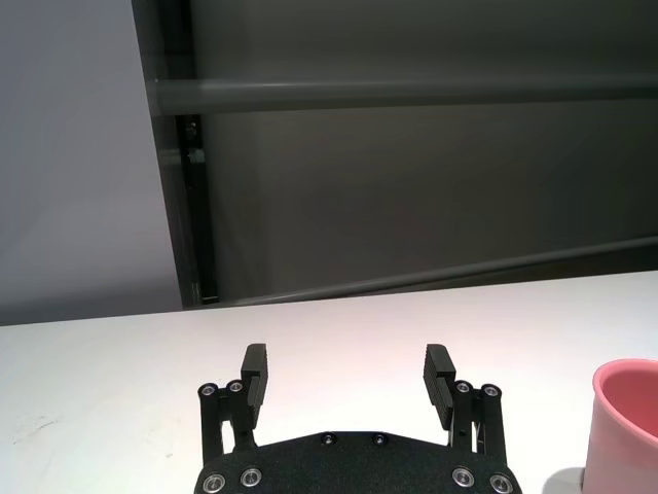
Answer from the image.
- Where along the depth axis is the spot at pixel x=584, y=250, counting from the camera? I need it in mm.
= 906
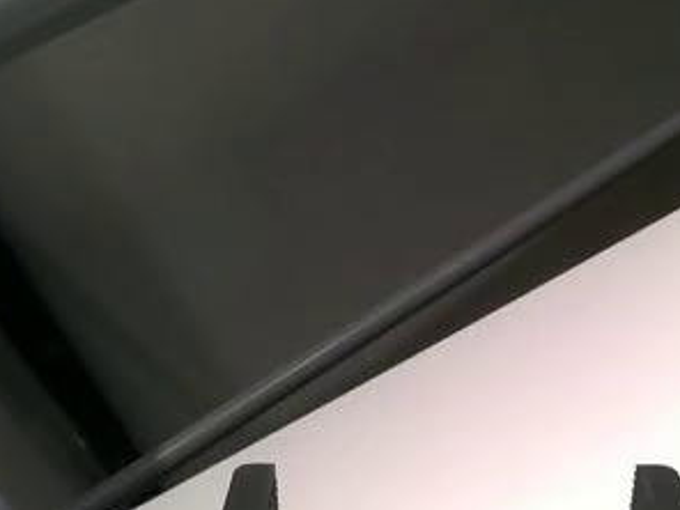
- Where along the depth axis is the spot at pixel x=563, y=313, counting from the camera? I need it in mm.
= 457
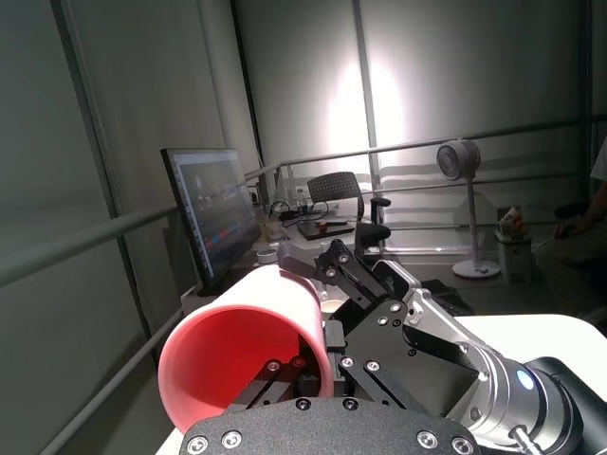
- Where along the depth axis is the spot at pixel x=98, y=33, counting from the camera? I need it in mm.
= 1241
